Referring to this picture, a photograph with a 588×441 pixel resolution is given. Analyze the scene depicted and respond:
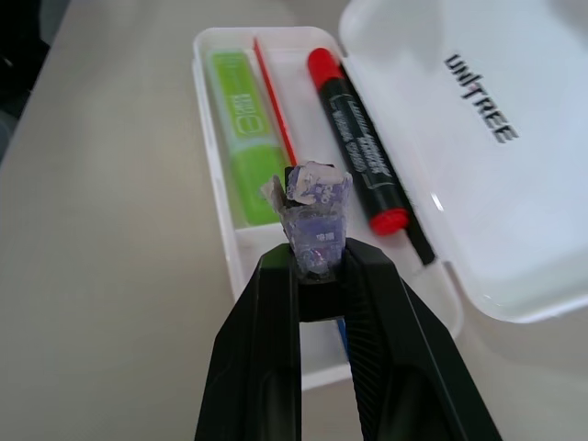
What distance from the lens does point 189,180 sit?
183 millimetres

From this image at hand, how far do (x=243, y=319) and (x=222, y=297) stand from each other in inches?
3.54

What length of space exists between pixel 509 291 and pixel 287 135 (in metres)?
0.12

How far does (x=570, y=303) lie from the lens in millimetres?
130

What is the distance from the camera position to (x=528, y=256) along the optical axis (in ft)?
0.48

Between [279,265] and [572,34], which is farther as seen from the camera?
[572,34]

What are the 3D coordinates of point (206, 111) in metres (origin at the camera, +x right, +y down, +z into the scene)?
(-0.046, -0.060, 0.200)

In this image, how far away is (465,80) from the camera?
0.544ft

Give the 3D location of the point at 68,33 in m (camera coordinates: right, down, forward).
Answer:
(-0.141, -0.119, 0.229)

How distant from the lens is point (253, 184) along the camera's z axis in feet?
0.55

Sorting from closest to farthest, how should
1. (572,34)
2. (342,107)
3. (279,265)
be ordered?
(279,265)
(572,34)
(342,107)

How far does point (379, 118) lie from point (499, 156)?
0.07 meters

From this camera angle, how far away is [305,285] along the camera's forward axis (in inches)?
3.43

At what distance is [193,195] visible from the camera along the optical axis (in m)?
0.18

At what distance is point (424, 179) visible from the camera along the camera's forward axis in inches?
7.18

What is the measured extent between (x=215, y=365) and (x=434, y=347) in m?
0.04

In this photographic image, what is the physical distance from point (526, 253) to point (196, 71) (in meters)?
0.20

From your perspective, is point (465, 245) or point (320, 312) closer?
point (320, 312)

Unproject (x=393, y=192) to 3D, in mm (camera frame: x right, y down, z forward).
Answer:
(48, -13, 166)

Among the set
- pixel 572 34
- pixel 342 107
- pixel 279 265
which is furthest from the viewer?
pixel 342 107

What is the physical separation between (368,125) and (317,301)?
0.13 metres

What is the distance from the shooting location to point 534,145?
0.14 meters
